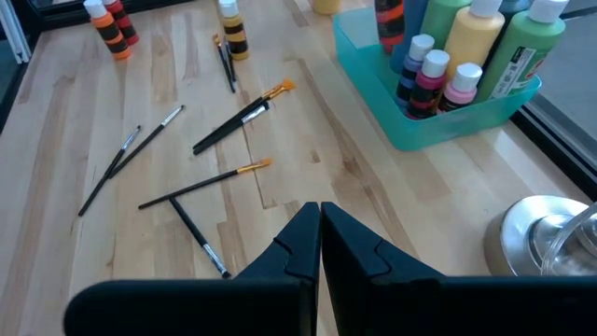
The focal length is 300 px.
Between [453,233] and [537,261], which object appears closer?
[537,261]

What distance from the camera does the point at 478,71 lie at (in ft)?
1.058

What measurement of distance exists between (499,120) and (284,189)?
29.7 centimetres

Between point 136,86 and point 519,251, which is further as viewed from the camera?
point 136,86

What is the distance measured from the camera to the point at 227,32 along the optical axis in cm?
49.4

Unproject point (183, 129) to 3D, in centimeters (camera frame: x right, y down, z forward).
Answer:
(-16.5, -5.5, 44.4)

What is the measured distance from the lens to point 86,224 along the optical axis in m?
0.362

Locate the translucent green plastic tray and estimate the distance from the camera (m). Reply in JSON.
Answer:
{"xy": [392, 117], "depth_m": 0.378}

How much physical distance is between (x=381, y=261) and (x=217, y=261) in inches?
11.28

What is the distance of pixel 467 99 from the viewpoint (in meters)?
0.340

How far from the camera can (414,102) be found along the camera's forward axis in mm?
396

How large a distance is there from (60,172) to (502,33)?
580 mm

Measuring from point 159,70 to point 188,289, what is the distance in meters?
0.578

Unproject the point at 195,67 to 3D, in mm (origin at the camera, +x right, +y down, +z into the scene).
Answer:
(-176, -174, 528)

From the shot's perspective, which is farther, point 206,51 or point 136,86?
point 206,51

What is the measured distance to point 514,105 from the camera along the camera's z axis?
1.213ft

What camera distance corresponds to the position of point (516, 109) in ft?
1.254

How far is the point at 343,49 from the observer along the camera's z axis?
0.475m
